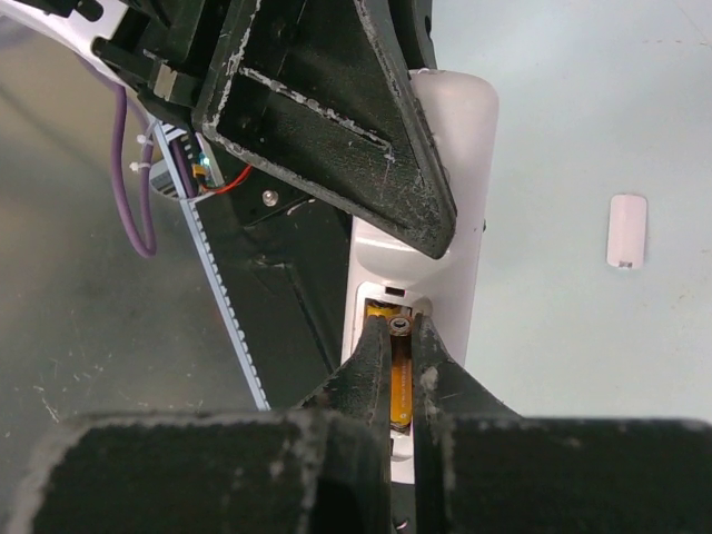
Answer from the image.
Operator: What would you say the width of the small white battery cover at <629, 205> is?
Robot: 28 millimetres.
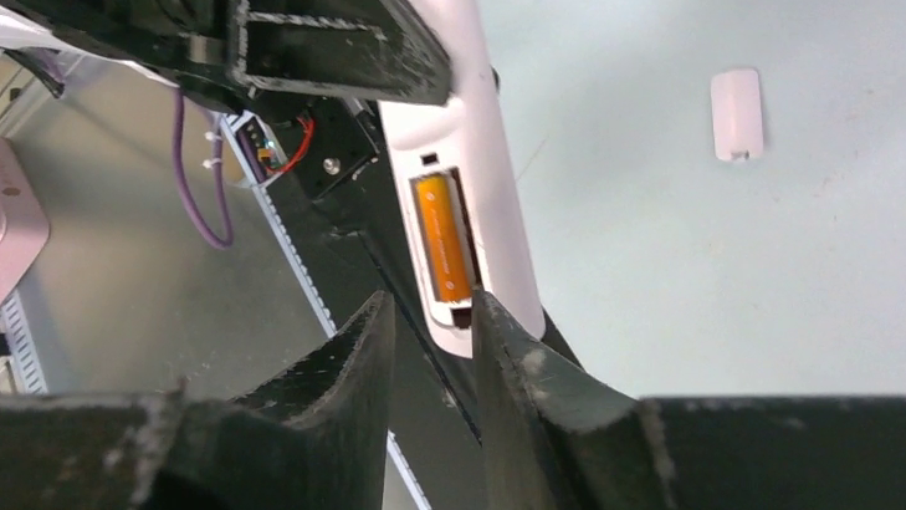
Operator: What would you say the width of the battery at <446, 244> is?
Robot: 15 millimetres.
